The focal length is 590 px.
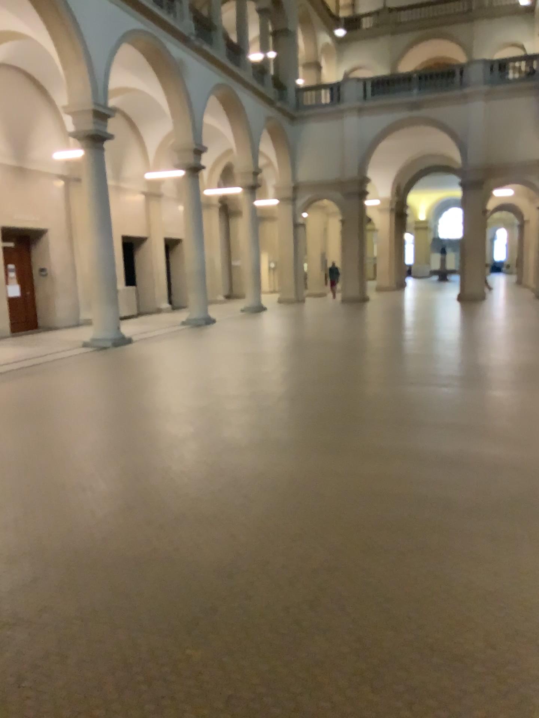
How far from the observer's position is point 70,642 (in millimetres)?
2465

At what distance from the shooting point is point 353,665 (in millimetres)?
2283

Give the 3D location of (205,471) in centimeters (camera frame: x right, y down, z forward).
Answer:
(-47, 89, 441)

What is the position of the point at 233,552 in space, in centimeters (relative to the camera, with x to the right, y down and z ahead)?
(-19, 108, 318)

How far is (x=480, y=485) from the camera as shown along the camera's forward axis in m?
3.99

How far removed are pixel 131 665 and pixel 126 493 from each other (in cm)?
179

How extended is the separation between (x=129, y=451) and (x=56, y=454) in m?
0.59

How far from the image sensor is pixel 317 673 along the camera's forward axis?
7.38 ft

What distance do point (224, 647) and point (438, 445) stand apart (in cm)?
290

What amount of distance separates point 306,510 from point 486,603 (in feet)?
4.23

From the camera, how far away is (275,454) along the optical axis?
473 centimetres

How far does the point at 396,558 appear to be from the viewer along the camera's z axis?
3.07 metres

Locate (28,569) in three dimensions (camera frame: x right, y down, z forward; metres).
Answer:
(-1.25, 1.14, 3.08)

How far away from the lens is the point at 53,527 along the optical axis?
11.7 ft

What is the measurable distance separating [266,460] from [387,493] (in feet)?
3.48

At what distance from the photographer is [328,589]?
280 centimetres

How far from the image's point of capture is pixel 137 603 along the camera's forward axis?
274 centimetres
